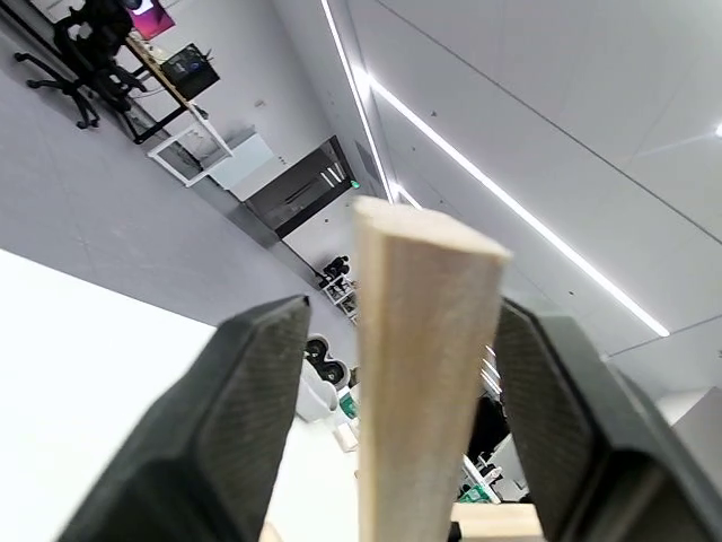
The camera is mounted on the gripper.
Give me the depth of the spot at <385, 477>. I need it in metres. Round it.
Approximately 0.09 metres.
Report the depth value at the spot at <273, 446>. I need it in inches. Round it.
It's 3 inches away.
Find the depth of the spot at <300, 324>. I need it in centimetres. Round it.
About 9 centimetres from the camera.
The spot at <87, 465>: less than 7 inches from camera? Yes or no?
No
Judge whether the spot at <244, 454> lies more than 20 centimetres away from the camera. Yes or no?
No
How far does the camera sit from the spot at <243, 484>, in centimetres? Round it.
I'd say 6 centimetres.
